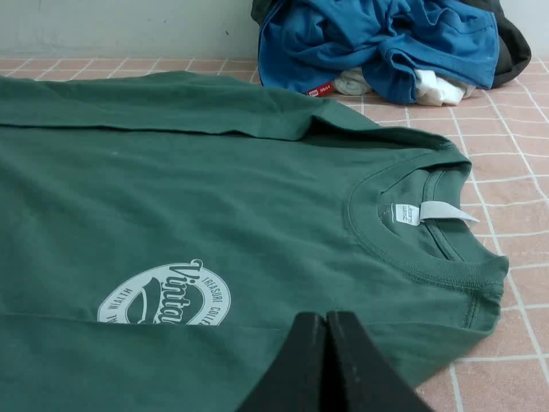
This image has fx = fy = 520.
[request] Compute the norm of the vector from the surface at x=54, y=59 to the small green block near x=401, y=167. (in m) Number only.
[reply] not found
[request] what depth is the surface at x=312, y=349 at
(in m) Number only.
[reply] 0.094
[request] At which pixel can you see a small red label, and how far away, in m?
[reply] x=324, y=88, 0.599 m
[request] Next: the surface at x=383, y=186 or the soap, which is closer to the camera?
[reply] not found
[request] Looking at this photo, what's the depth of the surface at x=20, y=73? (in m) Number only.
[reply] 0.759
